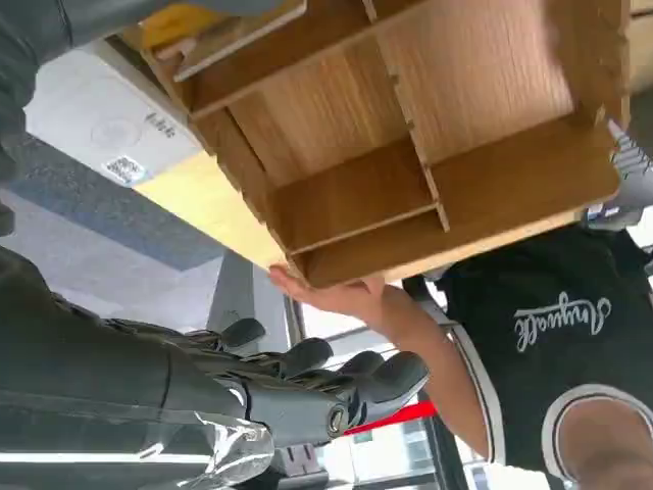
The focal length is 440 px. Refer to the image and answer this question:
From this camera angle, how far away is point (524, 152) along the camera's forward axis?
27.7 centimetres

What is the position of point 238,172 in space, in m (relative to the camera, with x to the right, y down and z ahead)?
(-0.051, -0.042, 0.254)

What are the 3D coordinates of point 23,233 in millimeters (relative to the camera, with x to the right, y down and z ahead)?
(-1185, -46, 1676)

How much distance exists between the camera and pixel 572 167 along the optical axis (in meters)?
0.260

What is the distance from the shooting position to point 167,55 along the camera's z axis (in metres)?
0.201

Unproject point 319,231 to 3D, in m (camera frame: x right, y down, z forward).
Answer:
(-0.004, -0.009, 0.277)

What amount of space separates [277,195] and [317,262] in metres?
0.054

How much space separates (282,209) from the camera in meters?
0.296

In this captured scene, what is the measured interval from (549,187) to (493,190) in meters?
0.031

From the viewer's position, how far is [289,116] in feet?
0.888

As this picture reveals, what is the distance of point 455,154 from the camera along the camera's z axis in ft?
0.967

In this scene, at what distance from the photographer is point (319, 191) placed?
0.956 ft

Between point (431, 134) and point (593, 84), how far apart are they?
0.295 ft

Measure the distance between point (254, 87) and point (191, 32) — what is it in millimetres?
36

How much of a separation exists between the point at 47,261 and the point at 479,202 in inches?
81.80

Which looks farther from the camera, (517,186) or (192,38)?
(517,186)

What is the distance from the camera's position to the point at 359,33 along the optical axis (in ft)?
0.643

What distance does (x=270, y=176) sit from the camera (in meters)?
0.300

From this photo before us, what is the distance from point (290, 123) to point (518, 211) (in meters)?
0.147

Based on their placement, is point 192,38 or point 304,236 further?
point 304,236
